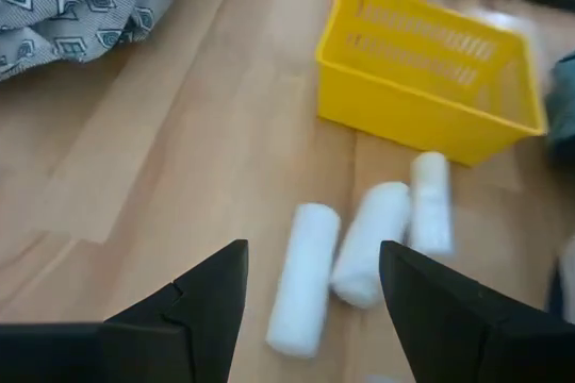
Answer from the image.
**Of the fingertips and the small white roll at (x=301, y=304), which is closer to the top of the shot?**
the fingertips

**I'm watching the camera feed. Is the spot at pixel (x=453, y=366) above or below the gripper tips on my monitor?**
below

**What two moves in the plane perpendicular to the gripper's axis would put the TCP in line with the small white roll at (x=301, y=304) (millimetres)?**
left 4 mm, down 56 mm

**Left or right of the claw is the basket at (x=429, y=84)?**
right

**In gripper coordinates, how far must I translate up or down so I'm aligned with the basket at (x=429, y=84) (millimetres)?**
up 40 mm

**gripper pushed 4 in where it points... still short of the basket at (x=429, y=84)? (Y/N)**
Y

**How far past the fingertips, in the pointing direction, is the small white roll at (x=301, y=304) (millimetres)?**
46 mm

